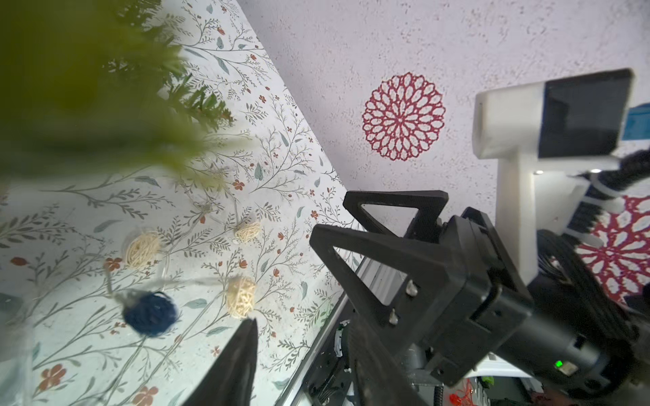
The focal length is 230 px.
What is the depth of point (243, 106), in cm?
41.9
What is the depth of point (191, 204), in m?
0.300
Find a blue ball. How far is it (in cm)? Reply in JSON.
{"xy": [152, 316], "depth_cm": 23.7}
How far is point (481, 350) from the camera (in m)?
0.097
